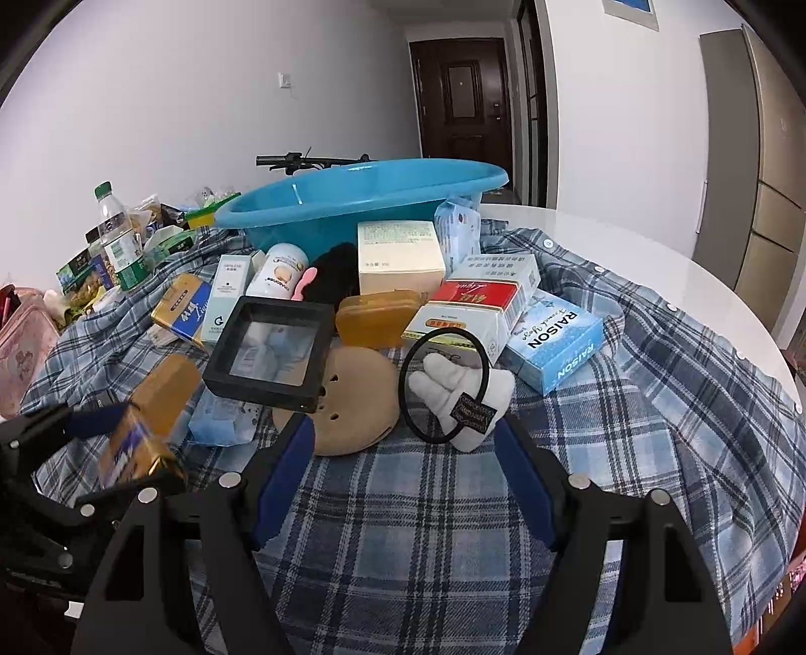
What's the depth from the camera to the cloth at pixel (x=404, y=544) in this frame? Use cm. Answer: 11.3 centimeters
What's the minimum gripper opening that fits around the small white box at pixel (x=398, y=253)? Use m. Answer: 0.056 meters
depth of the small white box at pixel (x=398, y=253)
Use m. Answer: 0.205 meters
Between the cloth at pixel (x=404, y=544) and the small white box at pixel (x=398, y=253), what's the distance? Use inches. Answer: 6.8 inches
